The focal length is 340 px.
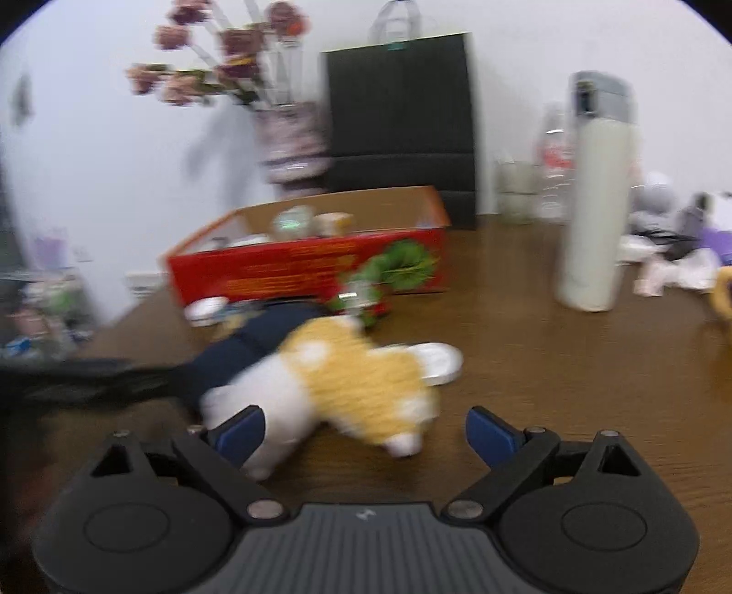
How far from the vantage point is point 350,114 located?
0.471m

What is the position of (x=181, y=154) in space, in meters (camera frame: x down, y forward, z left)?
(-0.466, 0.717, 0.493)

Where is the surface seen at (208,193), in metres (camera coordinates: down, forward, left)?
(-0.353, 0.764, 0.413)

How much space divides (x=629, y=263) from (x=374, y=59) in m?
0.493

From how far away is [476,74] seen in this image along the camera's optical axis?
44.8cm

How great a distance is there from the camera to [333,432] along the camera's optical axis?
21.0cm

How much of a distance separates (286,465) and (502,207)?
1.729 feet

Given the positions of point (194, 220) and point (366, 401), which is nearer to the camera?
point (366, 401)

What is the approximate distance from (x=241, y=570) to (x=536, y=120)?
2.179 feet

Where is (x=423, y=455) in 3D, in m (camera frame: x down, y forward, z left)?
(0.073, 0.188, -0.033)

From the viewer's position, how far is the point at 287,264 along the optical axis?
1.098ft

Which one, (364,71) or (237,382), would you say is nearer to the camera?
(237,382)

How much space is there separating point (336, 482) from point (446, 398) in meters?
0.093

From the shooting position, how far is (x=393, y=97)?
43.7 cm

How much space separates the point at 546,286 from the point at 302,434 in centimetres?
29.9

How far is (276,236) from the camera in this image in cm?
54.9

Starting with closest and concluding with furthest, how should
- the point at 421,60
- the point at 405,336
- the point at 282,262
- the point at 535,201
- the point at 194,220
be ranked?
the point at 405,336 < the point at 282,262 < the point at 421,60 < the point at 535,201 < the point at 194,220

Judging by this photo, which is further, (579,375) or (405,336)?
(405,336)

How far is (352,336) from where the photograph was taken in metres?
0.202

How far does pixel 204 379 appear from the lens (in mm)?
221

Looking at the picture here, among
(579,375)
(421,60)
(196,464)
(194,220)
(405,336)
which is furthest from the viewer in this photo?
(194,220)

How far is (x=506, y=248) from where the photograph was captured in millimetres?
432

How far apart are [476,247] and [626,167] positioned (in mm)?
251
